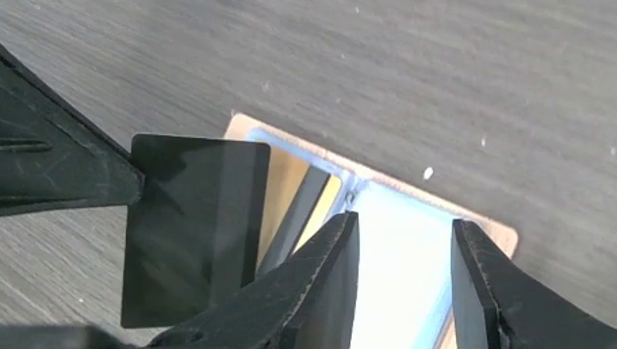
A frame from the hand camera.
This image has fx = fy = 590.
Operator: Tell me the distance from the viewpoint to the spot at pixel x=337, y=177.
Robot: 11.0 inches
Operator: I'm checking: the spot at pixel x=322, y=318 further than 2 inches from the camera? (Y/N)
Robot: Y
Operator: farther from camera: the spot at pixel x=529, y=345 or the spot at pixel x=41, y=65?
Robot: the spot at pixel x=41, y=65
